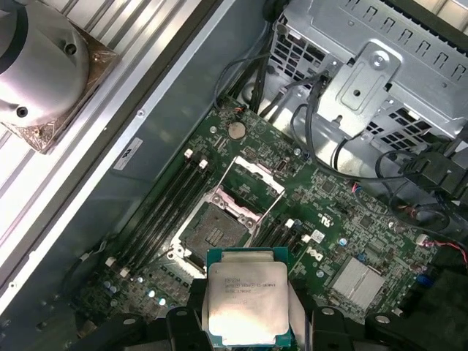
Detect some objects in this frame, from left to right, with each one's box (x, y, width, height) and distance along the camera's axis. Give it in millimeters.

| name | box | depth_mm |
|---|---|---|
| green motherboard | [75, 97, 361, 227] | 335 |
| black memory slot | [118, 162, 76, 98] | 332 |
| black memory slot | [129, 169, 72, 97] | 333 |
| black memory slot | [135, 173, 72, 95] | 333 |
| metal CPU socket | [208, 260, 81, 86] | 151 |
| black cable | [249, 25, 24, 88] | 351 |
| black cable | [259, 75, 61, 43] | 313 |
| black cable | [305, 83, 100, 100] | 268 |
| black cable | [332, 138, 18, 33] | 340 |
| black cable | [374, 150, 42, 47] | 321 |
| black cable | [388, 181, 80, 71] | 323 |
| black cable | [434, 192, 34, 36] | 260 |

